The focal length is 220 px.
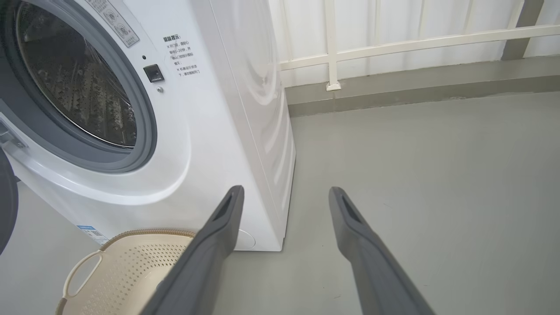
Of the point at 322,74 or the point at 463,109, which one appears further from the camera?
the point at 322,74

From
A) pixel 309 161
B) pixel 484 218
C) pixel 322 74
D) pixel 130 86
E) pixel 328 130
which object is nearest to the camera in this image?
pixel 130 86

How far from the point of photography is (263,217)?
0.436 meters

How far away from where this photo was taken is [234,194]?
0.096 meters

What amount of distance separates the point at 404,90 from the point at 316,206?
70.2 cm

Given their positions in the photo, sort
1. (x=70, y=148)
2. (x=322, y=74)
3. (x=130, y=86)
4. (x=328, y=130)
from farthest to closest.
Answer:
(x=322, y=74) > (x=328, y=130) > (x=70, y=148) > (x=130, y=86)

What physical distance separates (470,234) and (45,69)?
97.5 cm

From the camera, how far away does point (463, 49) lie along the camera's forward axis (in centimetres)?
101.4

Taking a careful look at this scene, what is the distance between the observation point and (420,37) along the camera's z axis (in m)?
0.922

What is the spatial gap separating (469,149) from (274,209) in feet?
2.176

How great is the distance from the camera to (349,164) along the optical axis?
0.742m

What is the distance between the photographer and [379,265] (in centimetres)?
6.6

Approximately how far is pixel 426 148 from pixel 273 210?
0.590 m

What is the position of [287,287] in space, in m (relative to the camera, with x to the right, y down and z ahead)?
(0.018, 0.286, 0.471)

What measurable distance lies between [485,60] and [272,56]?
3.816 ft

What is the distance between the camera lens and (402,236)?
0.504 meters

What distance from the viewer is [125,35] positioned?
0.267 meters

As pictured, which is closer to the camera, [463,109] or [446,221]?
[446,221]

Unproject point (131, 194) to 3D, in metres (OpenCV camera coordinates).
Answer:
(-0.328, 0.085, 0.477)

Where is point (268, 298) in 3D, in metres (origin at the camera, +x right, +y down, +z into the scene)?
(-0.023, 0.304, 0.462)

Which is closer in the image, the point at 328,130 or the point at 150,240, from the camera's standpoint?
the point at 150,240

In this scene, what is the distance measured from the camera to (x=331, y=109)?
1.050 m

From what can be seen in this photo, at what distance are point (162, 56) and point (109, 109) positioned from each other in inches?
13.60
